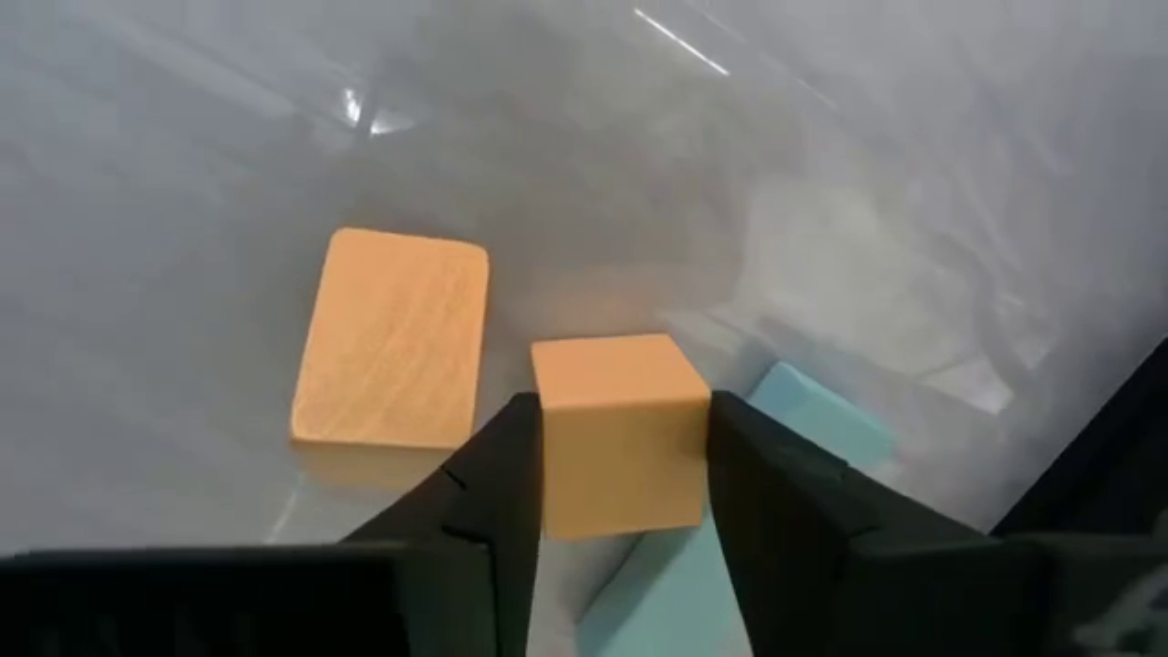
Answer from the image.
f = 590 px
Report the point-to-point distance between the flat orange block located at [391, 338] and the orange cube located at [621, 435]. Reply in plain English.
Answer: About 4.3 cm, straight-line.
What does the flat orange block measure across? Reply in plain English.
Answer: 2.9 cm or so.
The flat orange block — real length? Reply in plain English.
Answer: My estimate is 4.6 cm.
